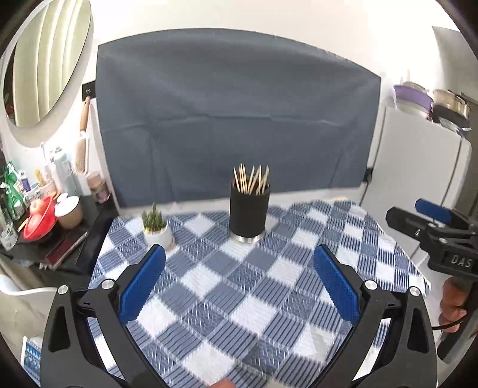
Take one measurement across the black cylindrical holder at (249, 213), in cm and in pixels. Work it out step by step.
Physical size ≈ 10.0 cm
Opposite edges: (230, 211), (266, 213)
Apparent size = sqrt((266 - 230)^2 + (213 - 211)^2) = 36 px
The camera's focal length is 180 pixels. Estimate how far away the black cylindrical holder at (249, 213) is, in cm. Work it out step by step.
Distance = focal length * physical size / apparent size = 180 * 10.0 / 36 = 50.0 cm
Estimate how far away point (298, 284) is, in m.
0.396
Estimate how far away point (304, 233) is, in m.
0.560
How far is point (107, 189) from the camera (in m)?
0.555
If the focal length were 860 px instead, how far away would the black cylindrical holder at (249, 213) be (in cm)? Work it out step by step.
Distance = focal length * physical size / apparent size = 860 * 10.0 / 36 = 238.9 cm
